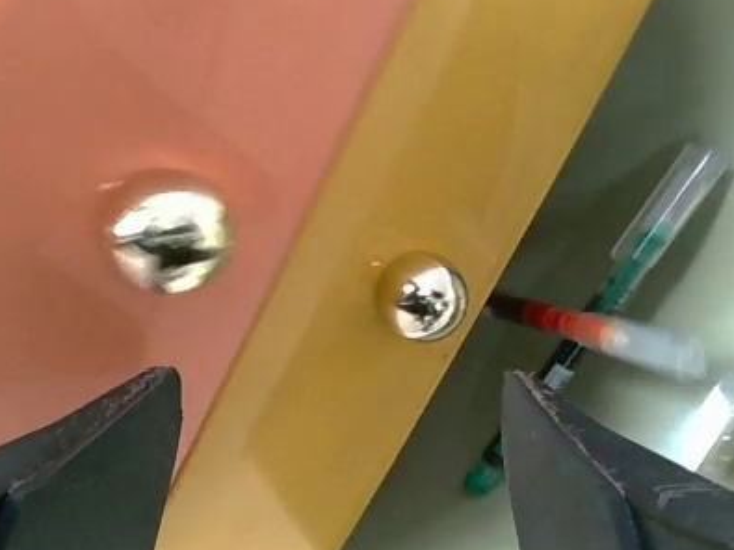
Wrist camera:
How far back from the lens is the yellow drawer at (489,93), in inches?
6.9 inches.

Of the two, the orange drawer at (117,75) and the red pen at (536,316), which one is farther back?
The red pen.

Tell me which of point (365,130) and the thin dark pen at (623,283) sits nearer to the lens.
Point (365,130).

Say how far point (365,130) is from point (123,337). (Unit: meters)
0.066 meters.

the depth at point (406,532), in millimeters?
257 millimeters.

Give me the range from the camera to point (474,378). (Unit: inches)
10.9 inches.

